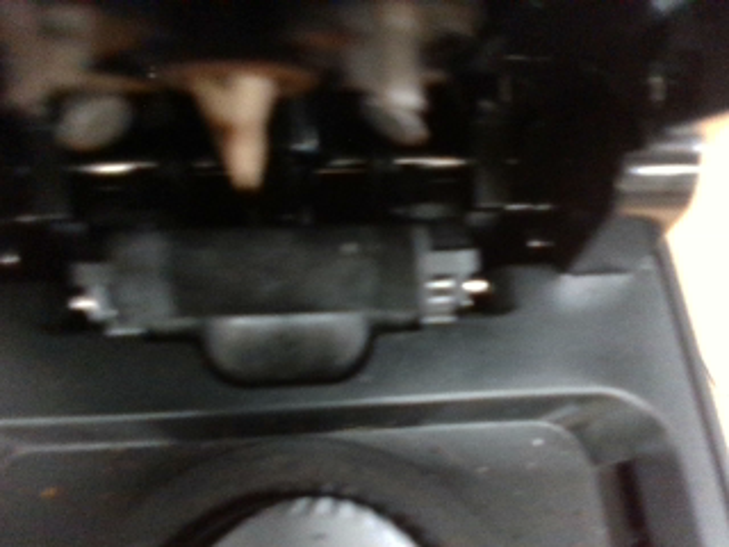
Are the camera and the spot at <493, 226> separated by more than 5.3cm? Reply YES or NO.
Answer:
YES.
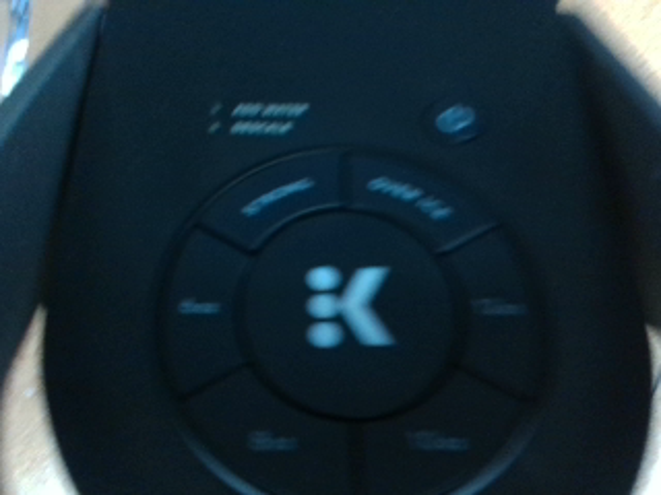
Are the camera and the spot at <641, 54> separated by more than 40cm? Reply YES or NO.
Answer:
YES.
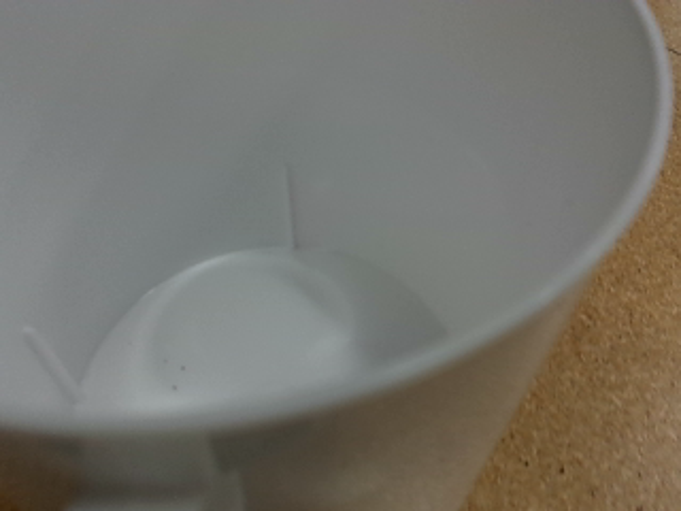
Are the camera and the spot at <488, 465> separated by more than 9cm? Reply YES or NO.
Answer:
YES.
